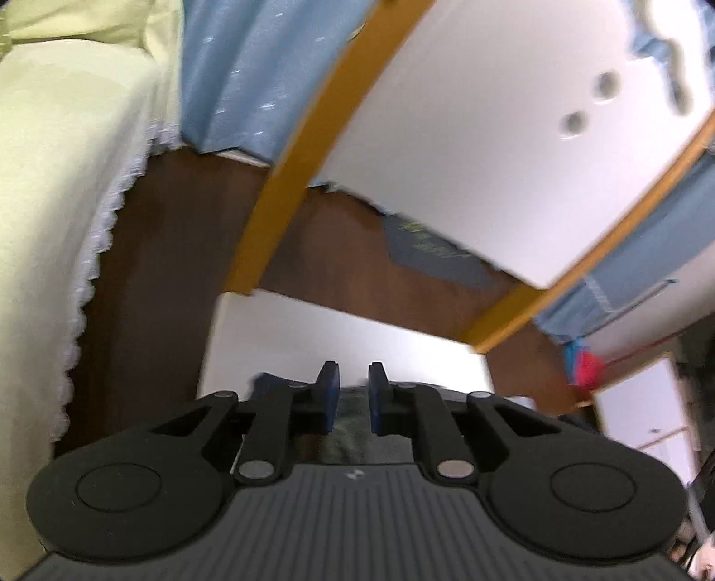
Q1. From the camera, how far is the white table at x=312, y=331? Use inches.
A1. 12.9 in

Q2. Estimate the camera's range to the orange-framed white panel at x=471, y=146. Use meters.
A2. 0.226 m

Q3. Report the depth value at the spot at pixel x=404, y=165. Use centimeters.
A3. 23.5 cm

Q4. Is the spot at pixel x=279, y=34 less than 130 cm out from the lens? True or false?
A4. true

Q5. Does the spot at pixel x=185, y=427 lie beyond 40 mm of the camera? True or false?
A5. true

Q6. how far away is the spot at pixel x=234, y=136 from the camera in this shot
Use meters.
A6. 0.906 m

